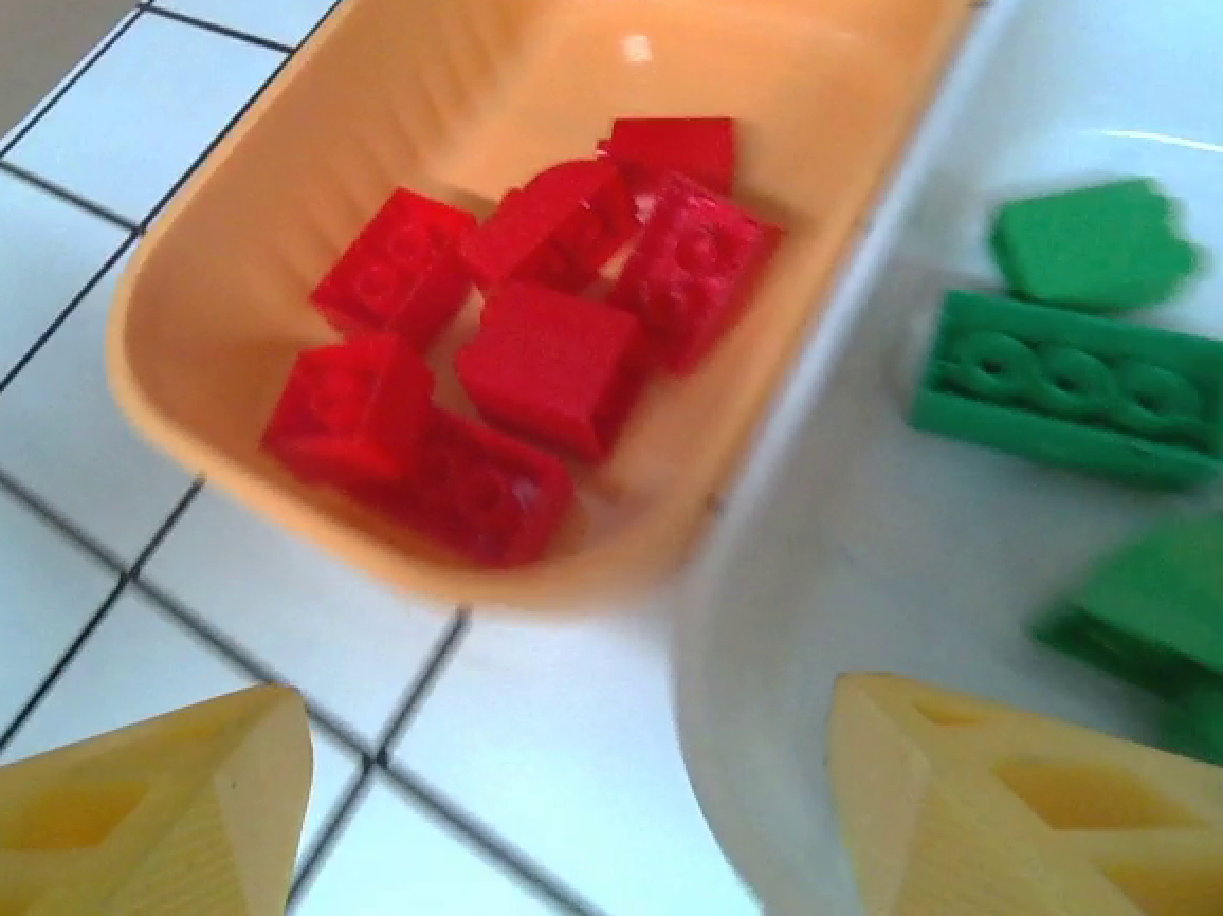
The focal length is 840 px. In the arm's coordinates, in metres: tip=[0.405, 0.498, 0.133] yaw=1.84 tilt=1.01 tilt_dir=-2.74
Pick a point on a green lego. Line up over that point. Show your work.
Green lego: at (1118, 398)
Spot straight below the gripper: (667, 818)
Gap right in the picture ≈ 0.111 m
Gap up in the picture ≈ 0.079 m
Picture right, in the arm's axes = (cos(yaw), sin(yaw)) = (cos(1.84), sin(1.84)) = (-0.266, 0.964)
Picture up, in the arm's axes = (-sin(yaw), cos(yaw)) = (-0.964, -0.266)
Move = gap right × picture right + gap up × picture up = 0.111 × (-0.266, 0.964) + 0.079 × (-0.964, -0.266) = (-0.106, 0.086) m
Goal = tip + move = (0.405, 0.498) + (-0.106, 0.086) = (0.299, 0.584) m
Distance to move = √((-0.106)² + 0.086²) = 0.136 m
Lined up before the move (within 0.02 m)? 0.136 ≥ 0.02, so no
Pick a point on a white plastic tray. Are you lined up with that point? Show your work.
White plastic tray: at (877, 544)
Spot straight below the gripper: (667, 818)
Gap right in the picture ≈ 0.057 m
Gap up in the picture ≈ 0.059 m
Picture right, in the arm's axes = (cos(yaw), sin(yaw)) = (cos(1.84), sin(1.84)) = (-0.266, 0.964)
Picture up, in the arm's axes = (-sin(yaw), cos(yaw)) = (-0.964, -0.266)
Move = gap right × picture right + gap up × picture up = 0.057 × (-0.266, 0.964) + 0.059 × (-0.964, -0.266) = (-0.072, 0.039) m
Goal = tip + move = (0.405, 0.498) + (-0.072, 0.039) = (0.333, 0.537) m
Distance to move = √((-0.072)² + 0.039²) = 0.082 m
Lined up (within 0.02 m)? 0.082 ≥ 0.02, so no
